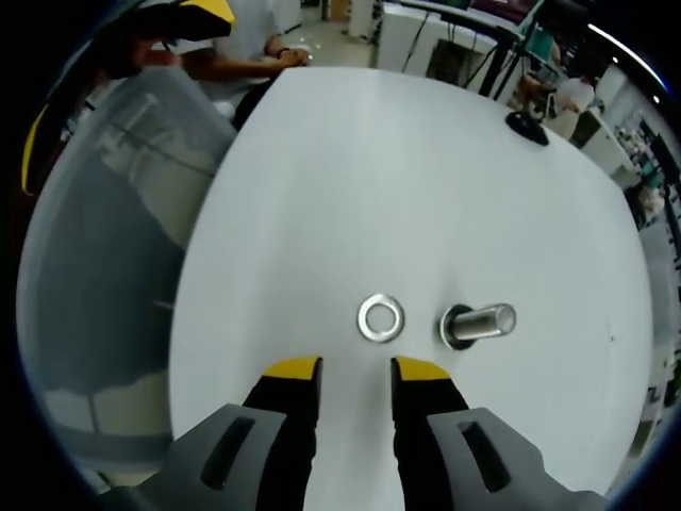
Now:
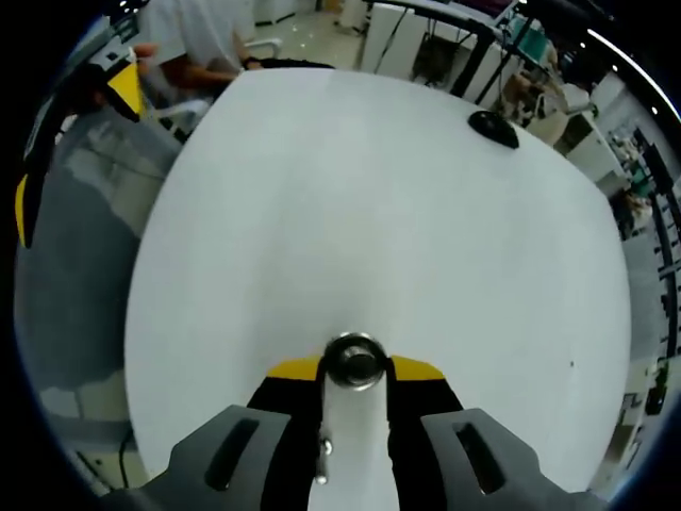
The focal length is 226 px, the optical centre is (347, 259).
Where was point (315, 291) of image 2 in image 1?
[416, 267]
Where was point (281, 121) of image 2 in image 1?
[345, 112]
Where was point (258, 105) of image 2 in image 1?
[314, 97]
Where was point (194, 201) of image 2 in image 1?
[263, 182]
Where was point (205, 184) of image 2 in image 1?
[275, 166]
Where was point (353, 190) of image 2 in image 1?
[431, 176]
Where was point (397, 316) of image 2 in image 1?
[486, 289]
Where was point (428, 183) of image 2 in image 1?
[487, 174]
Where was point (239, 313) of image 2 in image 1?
[337, 295]
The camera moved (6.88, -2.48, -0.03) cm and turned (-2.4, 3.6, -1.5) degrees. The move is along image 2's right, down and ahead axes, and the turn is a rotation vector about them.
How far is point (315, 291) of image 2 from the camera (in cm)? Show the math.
In image 1: (416, 267)
Lens distortion: small
Corrected for the turn = (416, 267) rotated by (2.4, -3.6, 1.5) degrees = (401, 259)
Shift in x = 401 − 315 = 86 px
Pixels from centre = 401 − 347 = 54 px
Depth = (focal length × move right − pixels from centre × move ahead) ÷ shift = (226 × 6.88 − 54 × (-0.03)) ÷ 86 = (1554.88 − (-1.62)) ÷ 86 = 1556.5 ÷ 86 = 18.1 cm
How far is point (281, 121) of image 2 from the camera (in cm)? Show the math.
In image 1: (345, 112)
Lens distortion: too large to triangulate
Estimated depth ≈ 23.3 cm
